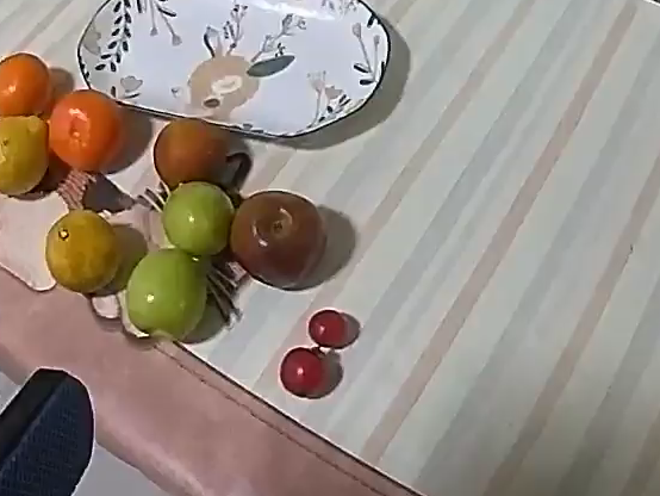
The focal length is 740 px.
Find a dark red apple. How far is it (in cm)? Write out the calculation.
Pixel: (278, 239)
Opposite edges: (234, 218), (323, 256)
Size in the image = √((323 − 234)² + (256 − 218)²) = 97 px
Physical size ≈ 6.5 cm
Depth = focal length × physical size / size in the image = 740 × 6.5 / 97 = 49.6 cm
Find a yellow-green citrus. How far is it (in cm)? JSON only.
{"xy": [12, 155], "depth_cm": 52.4}
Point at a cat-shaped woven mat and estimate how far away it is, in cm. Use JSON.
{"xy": [22, 245], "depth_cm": 53.9}
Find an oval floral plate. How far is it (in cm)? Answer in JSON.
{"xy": [242, 54], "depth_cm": 62.5}
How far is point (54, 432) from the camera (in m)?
0.10
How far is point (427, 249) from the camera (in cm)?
52.9
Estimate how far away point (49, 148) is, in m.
0.56
